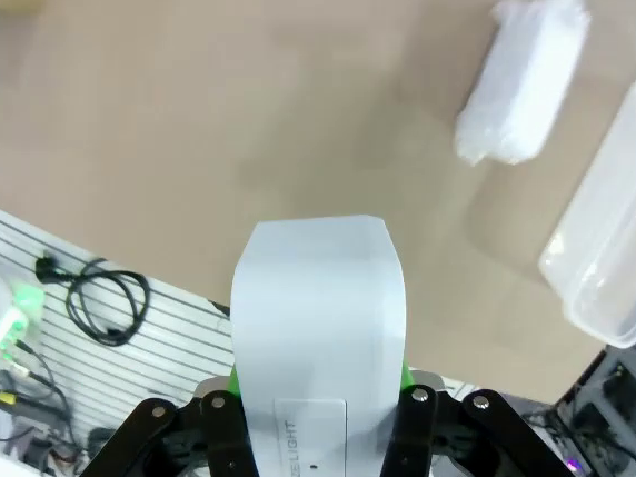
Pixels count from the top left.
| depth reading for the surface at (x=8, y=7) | 23.2 cm. |
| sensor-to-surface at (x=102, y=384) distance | 65.0 cm. |
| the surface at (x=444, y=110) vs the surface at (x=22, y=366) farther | The surface at (x=22, y=366). |
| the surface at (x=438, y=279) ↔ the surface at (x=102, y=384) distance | 61.7 cm. |
